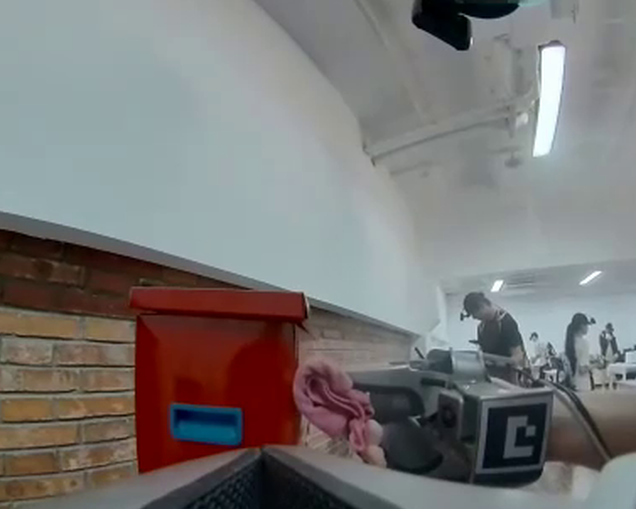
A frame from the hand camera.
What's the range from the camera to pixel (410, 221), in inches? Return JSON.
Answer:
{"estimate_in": 130.3}
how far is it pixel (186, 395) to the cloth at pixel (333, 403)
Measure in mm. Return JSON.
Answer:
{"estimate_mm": 144}
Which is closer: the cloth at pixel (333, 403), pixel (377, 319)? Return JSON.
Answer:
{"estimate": "cloth at pixel (333, 403)"}
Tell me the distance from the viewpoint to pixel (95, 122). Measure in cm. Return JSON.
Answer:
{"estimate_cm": 39.7}
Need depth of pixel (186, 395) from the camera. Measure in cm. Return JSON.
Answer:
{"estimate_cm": 19.9}
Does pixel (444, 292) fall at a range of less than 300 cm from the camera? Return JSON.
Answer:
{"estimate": false}
